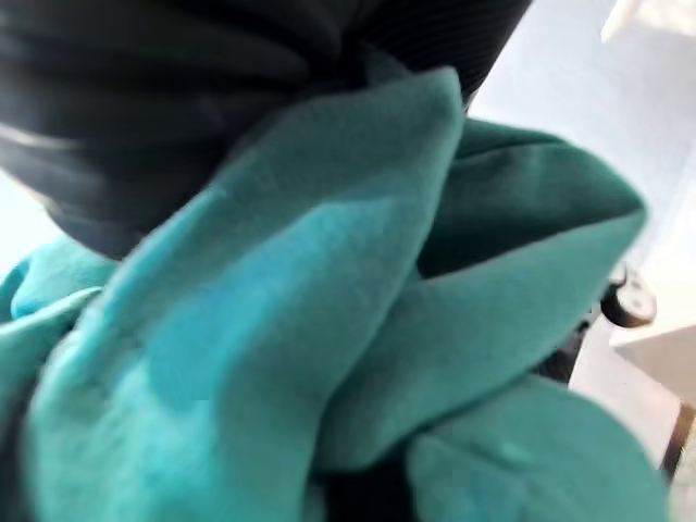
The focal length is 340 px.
depth reading for the surface at <65, 311> ... 6.9 centimetres
the surface at <200, 169> camera depth ... 6.1 centimetres
the surface at <497, 46> distance from lens ... 6.7 centimetres
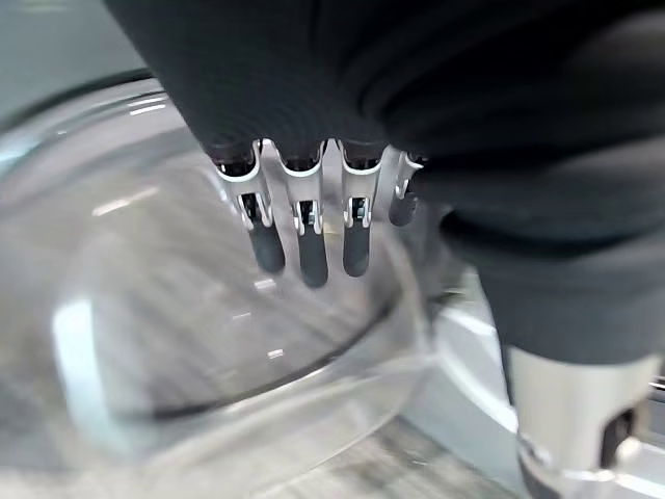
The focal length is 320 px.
depth reading for the surface at <630, 225> ... 4.6 centimetres
the surface at <431, 164> camera depth ... 6.2 centimetres
the surface at <538, 318> distance from lens ... 6.4 centimetres
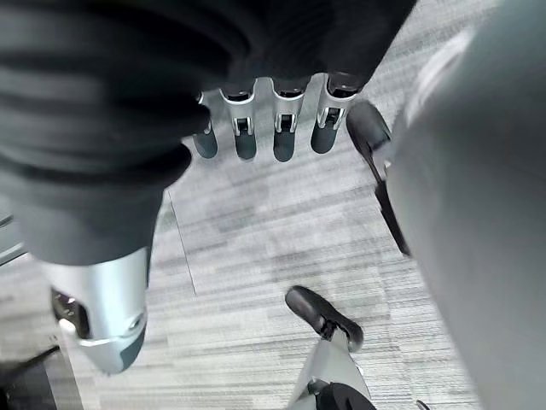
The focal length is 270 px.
depth reading for the surface at <288, 364> ... 64.5 centimetres
the surface at <388, 68> camera depth ... 50.2 centimetres
the surface at <41, 187> distance from lens ... 4.7 centimetres
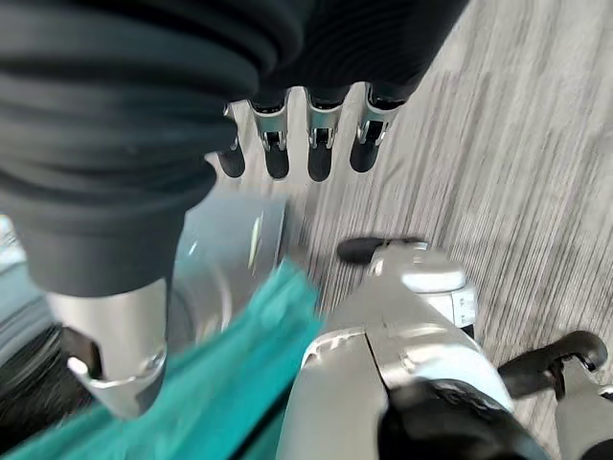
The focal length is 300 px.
depth reading for the surface at <449, 388> ... 10.7 centimetres
the surface at <562, 164> camera depth ... 51.9 centimetres
the surface at <482, 285> distance from lens ... 56.9 centimetres
